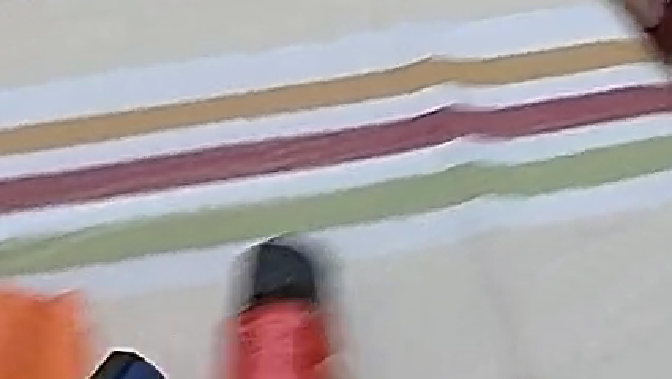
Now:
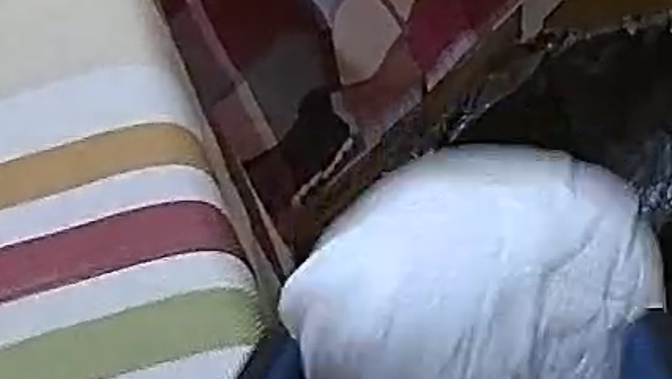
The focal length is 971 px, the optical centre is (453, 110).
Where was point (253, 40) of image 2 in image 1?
hidden
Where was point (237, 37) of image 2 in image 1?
hidden
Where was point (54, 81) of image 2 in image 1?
[549, 9]
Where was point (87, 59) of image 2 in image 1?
out of view
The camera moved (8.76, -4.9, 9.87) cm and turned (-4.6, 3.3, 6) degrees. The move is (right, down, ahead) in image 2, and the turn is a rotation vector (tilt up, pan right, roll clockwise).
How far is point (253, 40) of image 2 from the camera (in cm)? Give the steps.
Same point in image 1: hidden, so can't triangulate
Depth ≈ 51.0 cm
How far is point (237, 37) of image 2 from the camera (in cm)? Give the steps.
Same point in image 1: hidden, so can't triangulate
Depth ≈ 50.0 cm
